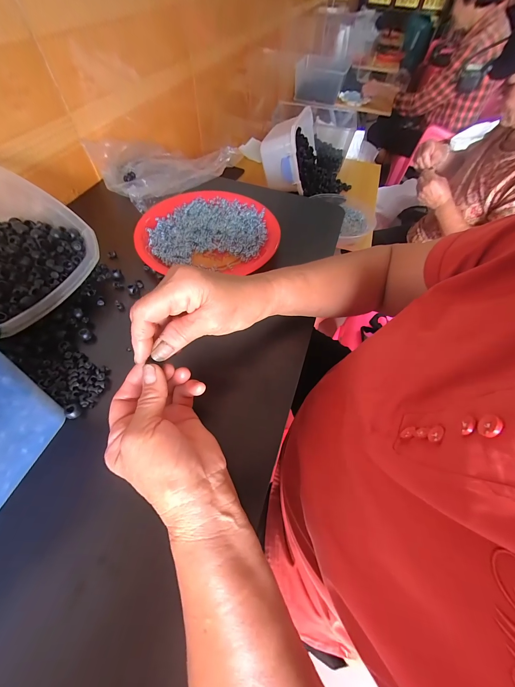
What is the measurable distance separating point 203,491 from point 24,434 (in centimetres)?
17.7

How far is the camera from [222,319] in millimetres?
214

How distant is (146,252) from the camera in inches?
15.24

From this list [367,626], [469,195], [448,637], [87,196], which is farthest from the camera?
[469,195]

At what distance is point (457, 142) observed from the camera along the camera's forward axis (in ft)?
4.779

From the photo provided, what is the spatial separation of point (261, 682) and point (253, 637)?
2.0 centimetres

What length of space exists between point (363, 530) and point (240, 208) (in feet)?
1.627

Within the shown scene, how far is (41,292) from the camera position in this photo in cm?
30.8

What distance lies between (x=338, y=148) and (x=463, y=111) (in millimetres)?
1060

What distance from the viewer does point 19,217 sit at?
35.7 cm

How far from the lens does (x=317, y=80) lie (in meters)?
1.620

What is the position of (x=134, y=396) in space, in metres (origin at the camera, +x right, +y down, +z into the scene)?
(-0.113, 0.049, 0.234)

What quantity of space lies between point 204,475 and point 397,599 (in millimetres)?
138

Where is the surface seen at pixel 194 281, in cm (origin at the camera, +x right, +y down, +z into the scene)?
(-4.9, -4.8, 20.0)

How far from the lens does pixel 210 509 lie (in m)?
0.181

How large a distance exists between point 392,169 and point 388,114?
0.420 meters

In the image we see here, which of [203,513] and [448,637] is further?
[203,513]

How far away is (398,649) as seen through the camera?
5.44 inches

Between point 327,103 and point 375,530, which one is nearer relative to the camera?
point 375,530

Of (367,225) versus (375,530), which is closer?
(375,530)

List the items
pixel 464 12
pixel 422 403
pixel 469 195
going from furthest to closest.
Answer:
pixel 464 12, pixel 469 195, pixel 422 403

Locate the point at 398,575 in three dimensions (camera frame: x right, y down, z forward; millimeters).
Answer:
(85, 140, 153)

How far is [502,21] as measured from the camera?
1379mm
